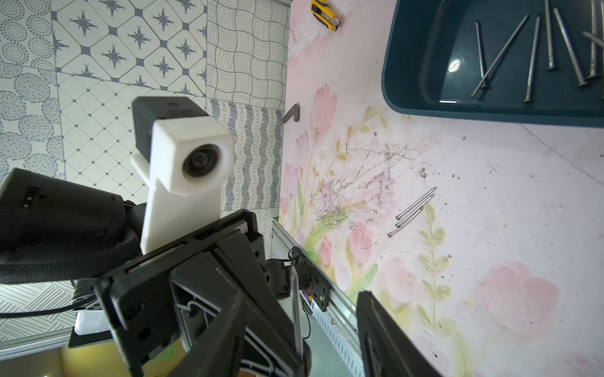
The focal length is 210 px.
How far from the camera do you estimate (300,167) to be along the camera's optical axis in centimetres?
64.0

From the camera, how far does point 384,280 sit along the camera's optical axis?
0.362 metres

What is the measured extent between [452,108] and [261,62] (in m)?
0.642

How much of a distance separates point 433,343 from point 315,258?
1.016 ft

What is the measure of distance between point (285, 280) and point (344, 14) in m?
0.592

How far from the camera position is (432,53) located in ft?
0.914

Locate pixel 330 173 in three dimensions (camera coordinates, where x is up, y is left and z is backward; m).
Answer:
(0.024, -0.074, -0.501)

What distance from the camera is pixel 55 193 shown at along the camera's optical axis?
13.7 cm

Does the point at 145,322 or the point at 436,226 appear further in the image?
the point at 436,226

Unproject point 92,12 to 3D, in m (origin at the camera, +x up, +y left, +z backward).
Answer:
(0.401, 0.519, -0.528)

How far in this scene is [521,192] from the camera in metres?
0.209

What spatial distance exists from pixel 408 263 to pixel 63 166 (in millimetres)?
837

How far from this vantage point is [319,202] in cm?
54.5

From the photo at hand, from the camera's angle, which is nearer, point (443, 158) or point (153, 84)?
point (443, 158)

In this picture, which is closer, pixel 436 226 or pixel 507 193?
pixel 507 193

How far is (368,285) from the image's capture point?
0.394 metres

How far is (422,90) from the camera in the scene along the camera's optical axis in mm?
288

